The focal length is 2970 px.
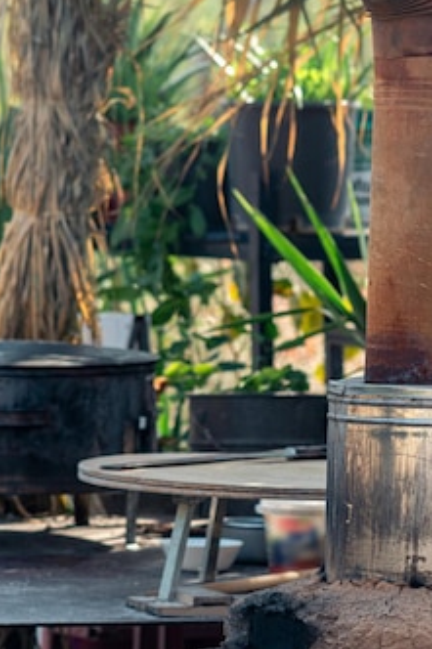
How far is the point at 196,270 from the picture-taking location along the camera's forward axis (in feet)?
45.4

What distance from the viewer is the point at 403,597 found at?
564 centimetres

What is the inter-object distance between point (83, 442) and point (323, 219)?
3.19 m

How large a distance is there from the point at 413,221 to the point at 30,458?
2923 mm

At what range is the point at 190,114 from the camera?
10931mm

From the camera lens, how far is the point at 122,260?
12887 mm

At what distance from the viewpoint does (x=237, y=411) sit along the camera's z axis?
31.1 feet

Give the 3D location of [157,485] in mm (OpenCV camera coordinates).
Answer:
(-134, 370, 6800)

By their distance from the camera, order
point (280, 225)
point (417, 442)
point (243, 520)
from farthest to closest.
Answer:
point (280, 225) → point (243, 520) → point (417, 442)

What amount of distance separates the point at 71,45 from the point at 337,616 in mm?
4645

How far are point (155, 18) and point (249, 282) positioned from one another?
57.7 inches

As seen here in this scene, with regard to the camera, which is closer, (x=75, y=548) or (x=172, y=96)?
(x=75, y=548)

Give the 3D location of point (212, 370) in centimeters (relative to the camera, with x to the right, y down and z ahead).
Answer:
(-1, 17, 1123)

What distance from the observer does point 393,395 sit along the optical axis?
571 centimetres

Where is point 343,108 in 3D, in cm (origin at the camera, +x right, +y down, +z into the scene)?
(49, -83, 1148)

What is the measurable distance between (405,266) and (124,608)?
1.70m

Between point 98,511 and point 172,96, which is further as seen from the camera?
point 172,96

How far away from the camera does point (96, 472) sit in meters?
7.14

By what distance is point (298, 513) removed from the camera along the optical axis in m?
7.95

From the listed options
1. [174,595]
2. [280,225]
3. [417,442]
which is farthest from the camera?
[280,225]

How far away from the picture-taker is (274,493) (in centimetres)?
667

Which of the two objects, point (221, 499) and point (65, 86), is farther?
point (65, 86)

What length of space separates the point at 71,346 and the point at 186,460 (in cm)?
181
